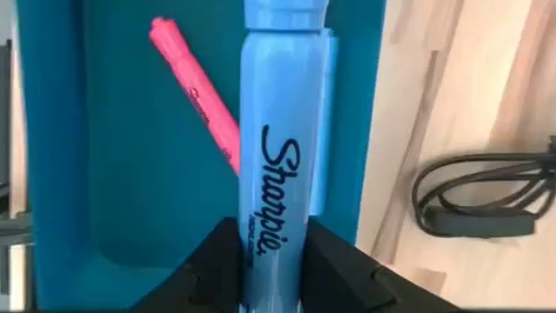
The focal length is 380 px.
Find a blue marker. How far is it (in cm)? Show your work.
Location: (280, 133)
Opposite edges: (240, 167), (318, 168)
Apparent size = sqrt((318 - 240)^2 + (168 - 167)^2) = 78 px
Real size ≈ 1.7 cm
Depth = focal length * real size / apparent size = 380 * 1.7 / 78 = 8.3 cm
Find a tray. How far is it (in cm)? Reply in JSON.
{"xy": [127, 180], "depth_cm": 28.1}
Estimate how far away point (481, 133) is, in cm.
26.1
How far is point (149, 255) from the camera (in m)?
0.295
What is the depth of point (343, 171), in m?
0.231
